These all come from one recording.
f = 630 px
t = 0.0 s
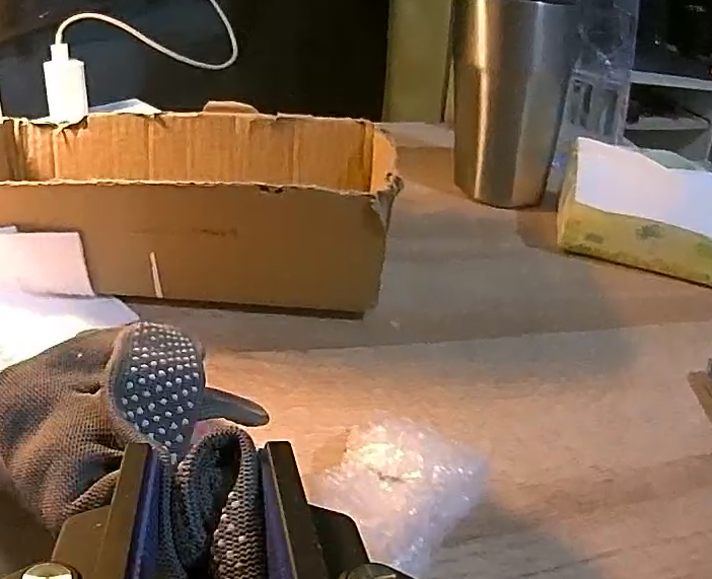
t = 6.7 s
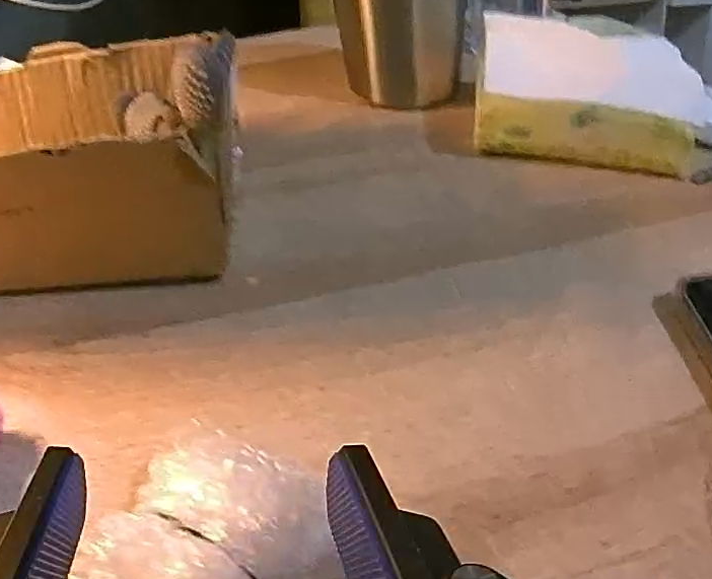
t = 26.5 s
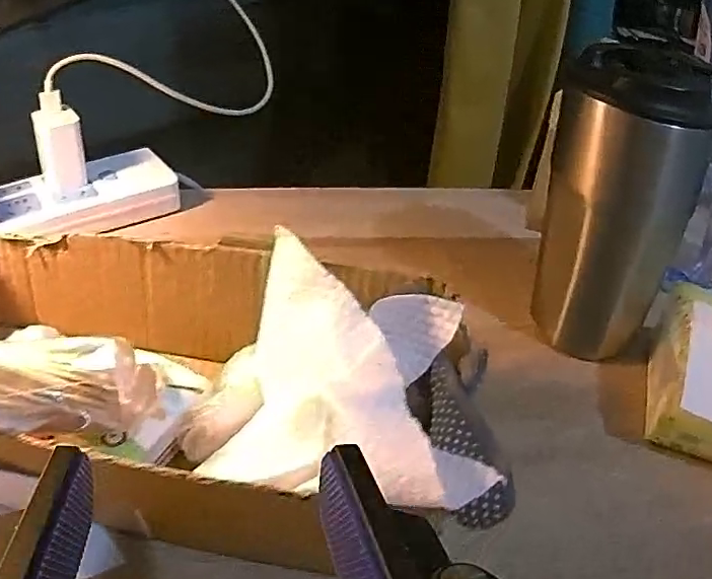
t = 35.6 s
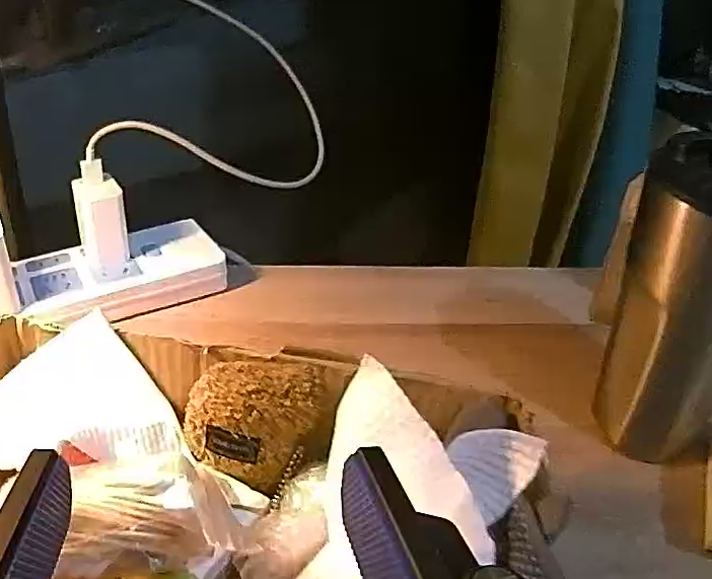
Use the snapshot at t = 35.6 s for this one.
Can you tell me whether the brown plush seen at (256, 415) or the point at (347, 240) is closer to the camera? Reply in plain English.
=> Of the brown plush seen at (256, 415) and the point at (347, 240), the lower depth value goes to the brown plush seen at (256, 415).
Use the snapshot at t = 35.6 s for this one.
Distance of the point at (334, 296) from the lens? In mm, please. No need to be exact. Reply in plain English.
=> In camera coordinates, the point at (334, 296) has a depth of 444 mm.
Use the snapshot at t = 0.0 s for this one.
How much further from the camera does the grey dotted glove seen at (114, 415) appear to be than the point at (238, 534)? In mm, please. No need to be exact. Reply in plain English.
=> The depth of the grey dotted glove seen at (114, 415) minus the depth of the point at (238, 534) comes out to 32 mm.
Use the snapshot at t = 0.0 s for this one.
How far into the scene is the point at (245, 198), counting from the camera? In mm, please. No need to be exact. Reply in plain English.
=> The point at (245, 198) appears at a camera distance of 272 mm.
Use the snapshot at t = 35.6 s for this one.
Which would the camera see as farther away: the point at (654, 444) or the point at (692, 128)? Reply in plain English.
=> As for the point at (654, 444) and the point at (692, 128), the farther away is the point at (692, 128).
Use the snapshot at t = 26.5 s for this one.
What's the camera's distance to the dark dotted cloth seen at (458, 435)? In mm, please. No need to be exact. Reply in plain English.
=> The camera depth at the dark dotted cloth seen at (458, 435) is 199 mm.
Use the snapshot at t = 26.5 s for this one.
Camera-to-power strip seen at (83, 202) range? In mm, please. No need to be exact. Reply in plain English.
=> From the lens, the power strip seen at (83, 202) is about 406 mm away.
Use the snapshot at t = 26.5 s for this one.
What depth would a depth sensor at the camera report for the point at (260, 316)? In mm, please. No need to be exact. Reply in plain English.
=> The camera sees the point at (260, 316) at a depth of 308 mm.
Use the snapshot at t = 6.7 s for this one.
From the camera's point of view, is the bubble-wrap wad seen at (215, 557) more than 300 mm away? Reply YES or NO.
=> NO.
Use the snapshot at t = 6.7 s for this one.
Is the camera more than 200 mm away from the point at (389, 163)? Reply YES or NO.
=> YES.
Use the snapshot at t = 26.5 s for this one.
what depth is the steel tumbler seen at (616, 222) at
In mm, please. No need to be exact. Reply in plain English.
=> The steel tumbler seen at (616, 222) appears at a camera distance of 303 mm.
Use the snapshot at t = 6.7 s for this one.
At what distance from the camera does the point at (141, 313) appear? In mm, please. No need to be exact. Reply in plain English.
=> The distance between the lens and the point at (141, 313) is 235 mm.
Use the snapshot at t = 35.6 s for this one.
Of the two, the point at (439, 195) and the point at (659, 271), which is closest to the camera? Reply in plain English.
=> Comparing the point at (439, 195) and the point at (659, 271), the smaller distance from the camera belongs to the point at (659, 271).
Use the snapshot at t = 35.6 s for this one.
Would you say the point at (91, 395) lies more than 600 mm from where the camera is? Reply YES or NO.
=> NO.
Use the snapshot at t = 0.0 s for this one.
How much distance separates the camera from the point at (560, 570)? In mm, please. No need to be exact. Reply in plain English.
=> The point at (560, 570) lies at roughly 199 mm from the camera.
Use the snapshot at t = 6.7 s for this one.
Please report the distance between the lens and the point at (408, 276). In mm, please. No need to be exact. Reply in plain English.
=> The camera sees the point at (408, 276) at a depth of 248 mm.
